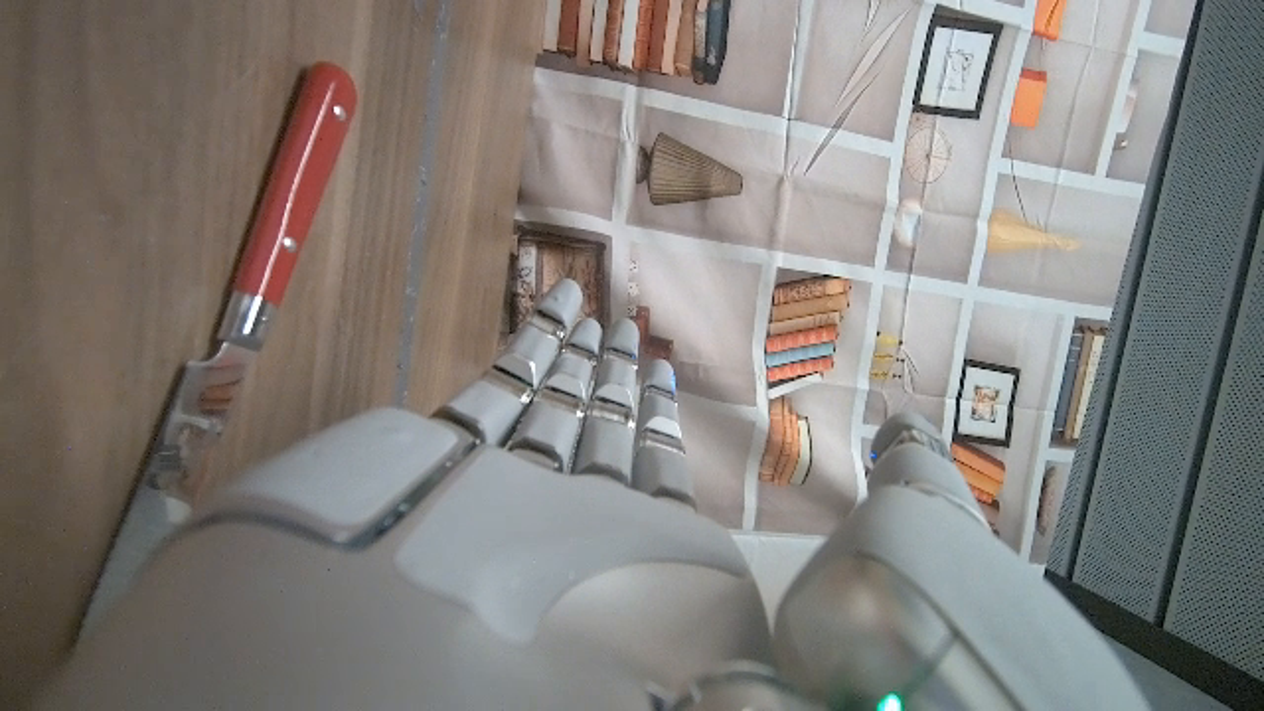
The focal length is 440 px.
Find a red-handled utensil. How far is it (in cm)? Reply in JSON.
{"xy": [322, 115], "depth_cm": 16.1}
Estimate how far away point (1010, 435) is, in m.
0.66
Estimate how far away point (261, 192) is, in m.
0.15
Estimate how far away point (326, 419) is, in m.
0.21
